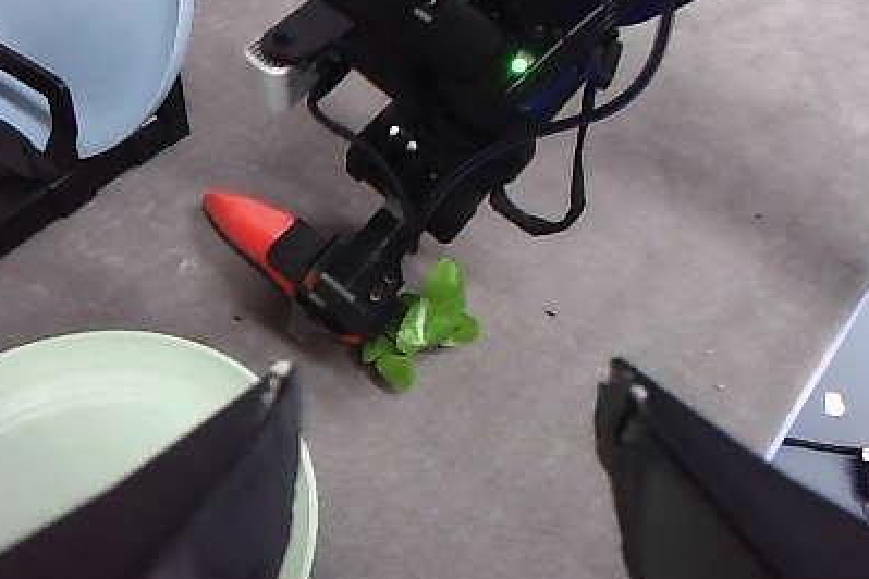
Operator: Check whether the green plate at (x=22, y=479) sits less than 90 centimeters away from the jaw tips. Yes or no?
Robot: Yes.
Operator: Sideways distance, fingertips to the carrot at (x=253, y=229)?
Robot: 10.5 centimeters to the left.
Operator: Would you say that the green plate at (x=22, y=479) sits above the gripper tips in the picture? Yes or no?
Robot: No.
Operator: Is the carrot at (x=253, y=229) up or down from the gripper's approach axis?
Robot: Down.
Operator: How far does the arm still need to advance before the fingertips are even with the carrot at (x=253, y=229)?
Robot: Approx. 36.5 centimeters.
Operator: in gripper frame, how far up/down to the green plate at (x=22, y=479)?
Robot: 19.8 centimeters down.
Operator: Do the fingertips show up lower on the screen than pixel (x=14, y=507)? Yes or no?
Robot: No.
